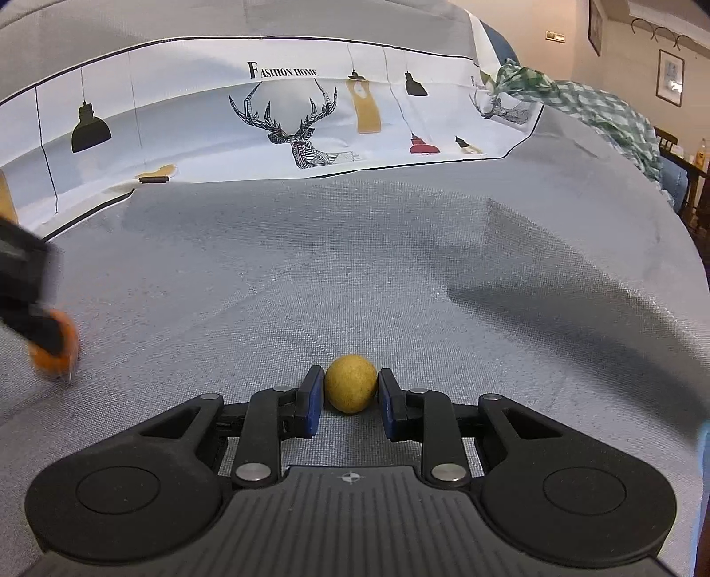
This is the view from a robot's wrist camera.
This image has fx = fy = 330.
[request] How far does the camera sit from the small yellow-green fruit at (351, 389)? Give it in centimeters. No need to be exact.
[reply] 13 cm
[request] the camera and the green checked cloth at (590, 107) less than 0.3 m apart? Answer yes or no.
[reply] no
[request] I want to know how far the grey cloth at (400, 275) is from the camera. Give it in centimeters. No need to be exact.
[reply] 23 cm
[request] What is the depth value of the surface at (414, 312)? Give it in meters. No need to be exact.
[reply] 0.20 m
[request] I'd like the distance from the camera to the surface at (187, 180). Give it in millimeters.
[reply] 316 mm
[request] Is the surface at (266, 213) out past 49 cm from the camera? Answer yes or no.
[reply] no
